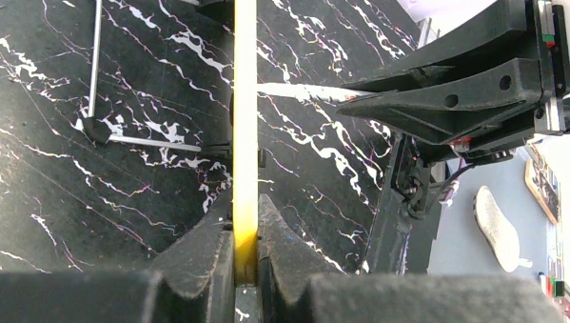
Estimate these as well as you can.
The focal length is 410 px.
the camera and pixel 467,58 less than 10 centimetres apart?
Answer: No
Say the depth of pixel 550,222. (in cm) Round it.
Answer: 96 centimetres
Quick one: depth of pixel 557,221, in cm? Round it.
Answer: 98 centimetres
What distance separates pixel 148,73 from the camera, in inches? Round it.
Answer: 14 inches
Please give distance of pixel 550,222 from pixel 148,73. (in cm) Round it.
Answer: 95 centimetres
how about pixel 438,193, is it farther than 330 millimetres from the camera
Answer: Yes
